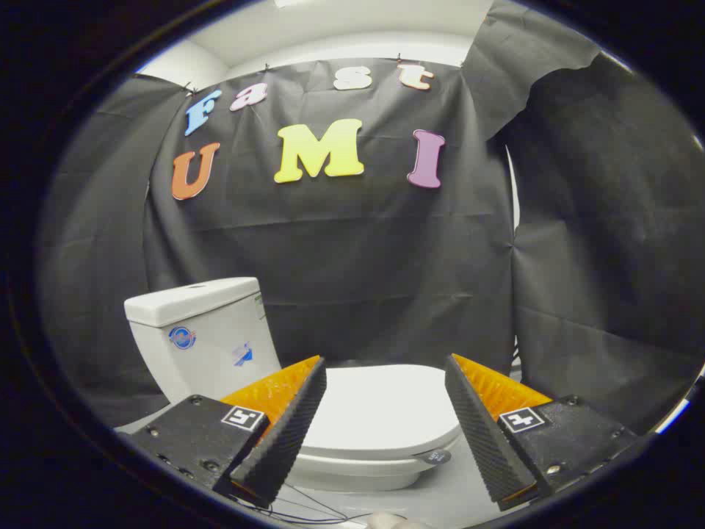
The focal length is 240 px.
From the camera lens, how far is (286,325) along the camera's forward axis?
43.88 inches

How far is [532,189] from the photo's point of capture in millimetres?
643

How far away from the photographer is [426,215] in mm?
969

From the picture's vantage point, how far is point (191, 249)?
1059mm

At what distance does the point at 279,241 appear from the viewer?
103.3 centimetres

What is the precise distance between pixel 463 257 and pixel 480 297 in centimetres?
22.4

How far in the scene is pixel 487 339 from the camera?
900 millimetres

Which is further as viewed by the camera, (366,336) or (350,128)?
(366,336)

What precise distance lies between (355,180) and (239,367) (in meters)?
0.88

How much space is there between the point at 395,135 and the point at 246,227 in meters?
0.83

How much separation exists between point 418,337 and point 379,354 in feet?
0.73

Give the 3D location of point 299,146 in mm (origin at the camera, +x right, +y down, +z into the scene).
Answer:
(-260, -603, 925)

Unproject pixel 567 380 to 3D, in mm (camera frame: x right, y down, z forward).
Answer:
(698, 463, 438)

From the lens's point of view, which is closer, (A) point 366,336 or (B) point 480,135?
(B) point 480,135

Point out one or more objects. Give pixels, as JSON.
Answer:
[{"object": "lid", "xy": [381, 412]}]

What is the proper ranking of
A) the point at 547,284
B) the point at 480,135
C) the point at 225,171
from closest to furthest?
the point at 547,284 → the point at 480,135 → the point at 225,171

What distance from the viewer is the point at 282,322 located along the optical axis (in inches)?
43.81

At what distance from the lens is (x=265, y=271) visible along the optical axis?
106.6 centimetres
